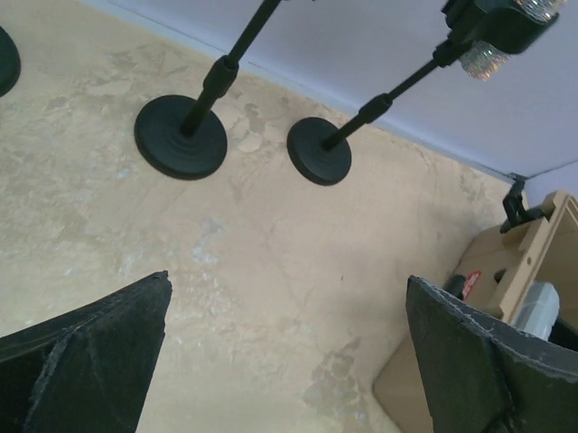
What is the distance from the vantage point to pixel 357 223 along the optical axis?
1.918 ft

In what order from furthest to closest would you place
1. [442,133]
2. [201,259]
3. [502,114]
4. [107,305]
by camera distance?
[442,133] > [502,114] > [201,259] > [107,305]

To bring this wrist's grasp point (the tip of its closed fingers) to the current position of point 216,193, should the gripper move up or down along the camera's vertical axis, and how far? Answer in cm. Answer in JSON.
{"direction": "up", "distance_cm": 5.4}

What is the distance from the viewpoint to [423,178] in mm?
703

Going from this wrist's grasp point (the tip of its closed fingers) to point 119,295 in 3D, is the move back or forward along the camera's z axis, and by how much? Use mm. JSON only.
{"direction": "back", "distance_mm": 32}

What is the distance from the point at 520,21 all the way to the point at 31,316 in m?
0.509

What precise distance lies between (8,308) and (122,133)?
20.9 cm

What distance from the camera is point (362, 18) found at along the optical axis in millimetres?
514

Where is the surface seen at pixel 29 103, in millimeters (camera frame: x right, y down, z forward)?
(-265, -116, 408)

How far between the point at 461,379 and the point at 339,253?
45.7cm

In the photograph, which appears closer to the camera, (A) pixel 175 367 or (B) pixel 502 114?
(A) pixel 175 367

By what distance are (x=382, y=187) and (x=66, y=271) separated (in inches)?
18.20

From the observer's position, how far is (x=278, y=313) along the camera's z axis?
0.473 m

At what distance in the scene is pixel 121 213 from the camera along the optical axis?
419 millimetres

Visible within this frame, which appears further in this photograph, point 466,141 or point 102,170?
point 466,141

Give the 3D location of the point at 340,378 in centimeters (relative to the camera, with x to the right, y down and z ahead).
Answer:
(6.6, 20.6, 48.8)

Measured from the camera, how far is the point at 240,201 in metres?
0.496

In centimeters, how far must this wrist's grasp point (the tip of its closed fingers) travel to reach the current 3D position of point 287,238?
36.6

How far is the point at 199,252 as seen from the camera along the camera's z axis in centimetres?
44.8

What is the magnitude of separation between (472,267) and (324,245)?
0.260m

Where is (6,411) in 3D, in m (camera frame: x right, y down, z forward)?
(-0.048, 0.034, 0.068)

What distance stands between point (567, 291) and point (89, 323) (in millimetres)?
802

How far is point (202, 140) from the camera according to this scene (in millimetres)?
477

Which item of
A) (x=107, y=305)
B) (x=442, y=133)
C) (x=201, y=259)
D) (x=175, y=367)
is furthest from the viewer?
(x=442, y=133)

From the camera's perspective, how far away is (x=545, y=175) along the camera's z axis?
881 millimetres

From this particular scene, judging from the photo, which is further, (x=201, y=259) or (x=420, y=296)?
(x=201, y=259)

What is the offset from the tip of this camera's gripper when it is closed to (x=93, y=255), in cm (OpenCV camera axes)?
(-19.3, 1.3, 24.4)
